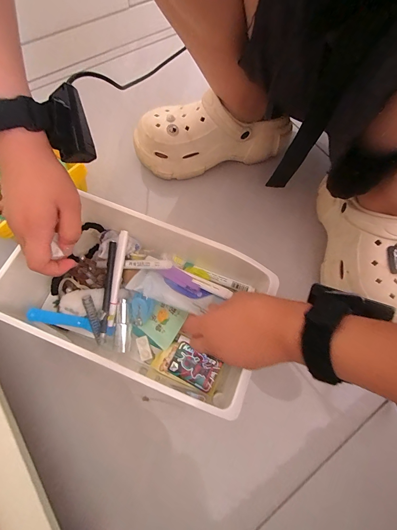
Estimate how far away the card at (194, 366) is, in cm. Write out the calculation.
Edges: (172, 355), (216, 378)
Physical size across the line of sight ≈ 6.2 cm
Apparent size = √((216 − 172)² + (378 − 355)²) = 50 px
Focal length ≈ 270 px
Depth = focal length × physical size / apparent size = 270 × 6.2 / 50 = 33.5 cm
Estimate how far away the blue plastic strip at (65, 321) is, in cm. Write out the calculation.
Edges: (25, 313), (114, 328)
Physical size across the line of sight ≈ 11.2 cm
Apparent size = √((114 − 25)² + (328 − 313)²) = 90 px
Depth = focal length × physical size / apparent size = 270 × 11.2 / 90 = 33.6 cm
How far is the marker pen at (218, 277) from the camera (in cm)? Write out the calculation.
Edges: (172, 259), (252, 291)
Physical size across the line of sight ≈ 11.7 cm
Apparent size = √((252 − 172)² + (291 − 259)²) = 86 px
Depth = focal length × physical size / apparent size = 270 × 11.7 / 86 = 36.7 cm
